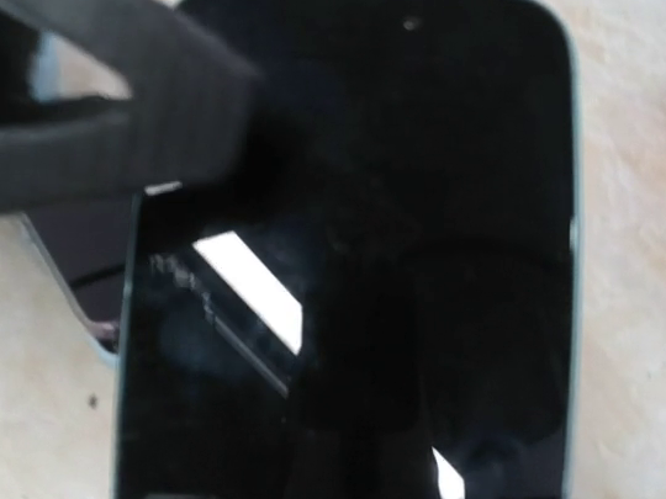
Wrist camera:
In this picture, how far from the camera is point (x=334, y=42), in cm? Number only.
9.8

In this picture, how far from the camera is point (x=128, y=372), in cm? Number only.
9.3

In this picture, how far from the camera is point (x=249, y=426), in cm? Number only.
9.1

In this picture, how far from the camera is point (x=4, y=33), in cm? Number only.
15.2

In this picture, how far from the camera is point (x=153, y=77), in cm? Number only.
6.9

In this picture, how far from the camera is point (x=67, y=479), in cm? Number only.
23.1

